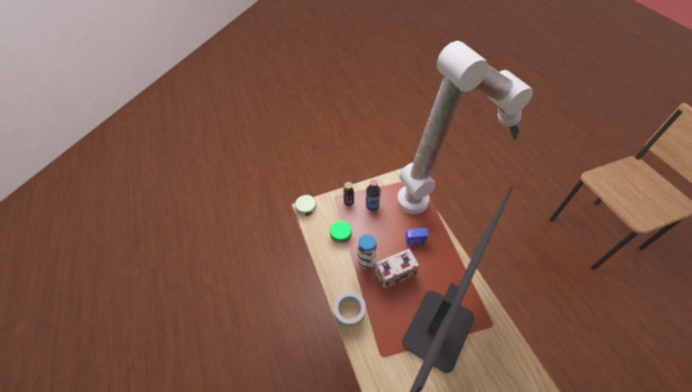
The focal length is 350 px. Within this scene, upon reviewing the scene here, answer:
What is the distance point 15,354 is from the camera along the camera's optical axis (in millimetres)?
1971

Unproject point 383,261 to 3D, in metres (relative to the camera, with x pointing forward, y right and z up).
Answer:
(1.208, 0.130, -0.225)

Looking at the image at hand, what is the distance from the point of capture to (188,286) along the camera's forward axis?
7.179 ft

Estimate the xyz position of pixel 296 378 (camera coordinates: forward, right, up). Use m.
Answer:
(1.858, -0.260, -0.959)

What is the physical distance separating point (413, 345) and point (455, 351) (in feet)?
0.425

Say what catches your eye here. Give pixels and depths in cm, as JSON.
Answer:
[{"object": "monitor", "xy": [460, 327], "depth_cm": 113.3}, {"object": "can", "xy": [305, 206], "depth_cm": 141.2}, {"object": "bottle", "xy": [348, 194], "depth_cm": 138.6}]

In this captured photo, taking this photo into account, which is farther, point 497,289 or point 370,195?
point 497,289

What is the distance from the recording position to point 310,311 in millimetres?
2072

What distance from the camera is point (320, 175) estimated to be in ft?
8.888

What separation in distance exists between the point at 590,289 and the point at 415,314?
61.35 inches

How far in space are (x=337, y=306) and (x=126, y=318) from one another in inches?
63.40

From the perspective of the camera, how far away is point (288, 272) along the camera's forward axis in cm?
222.7

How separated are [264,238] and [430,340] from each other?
1.519 m

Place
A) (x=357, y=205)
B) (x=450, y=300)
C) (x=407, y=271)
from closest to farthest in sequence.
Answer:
(x=450, y=300) < (x=407, y=271) < (x=357, y=205)

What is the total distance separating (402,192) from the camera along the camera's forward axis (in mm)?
1438

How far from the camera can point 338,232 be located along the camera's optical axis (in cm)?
133.1

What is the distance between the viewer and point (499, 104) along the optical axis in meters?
1.123

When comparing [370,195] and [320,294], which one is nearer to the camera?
[370,195]
